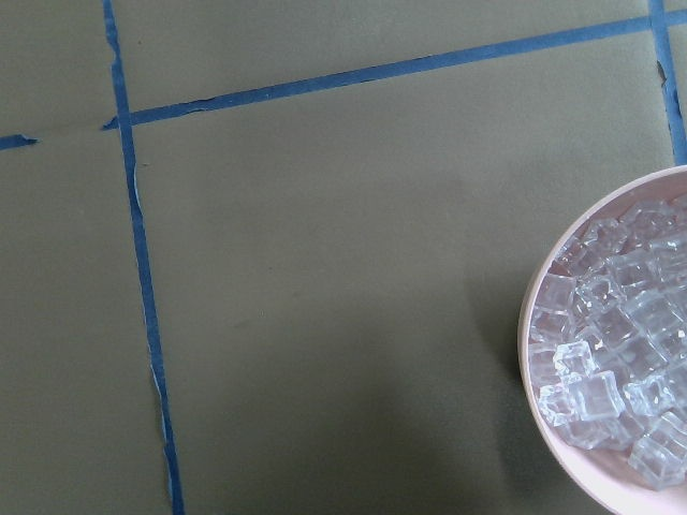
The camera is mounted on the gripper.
Prompt: the depth at the point at 624,259, in millimeters? Roughly is fine. Format: JSON
Response: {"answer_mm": 312}

Prompt: Let me know the depth of the point at 579,395. Give it in millimeters. Roughly is fine. Format: JSON
Response: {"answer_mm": 300}

Prompt: Checking: how far is the point at 529,456 from the point at 63,130, in millimeters? Roughly is fine. Format: JSON
Response: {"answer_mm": 435}

Prompt: Depth reading at the point at 529,456, in millimeters? Roughly is fine. Format: JSON
Response: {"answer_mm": 360}

Prompt: The point at 610,313 is less than 140 millimeters from camera, true? Format: JSON
Response: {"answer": false}

Prompt: What's the depth of the point at 63,130 in this frame, in millimeters? Roughly is fine. Format: JSON
Response: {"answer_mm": 393}

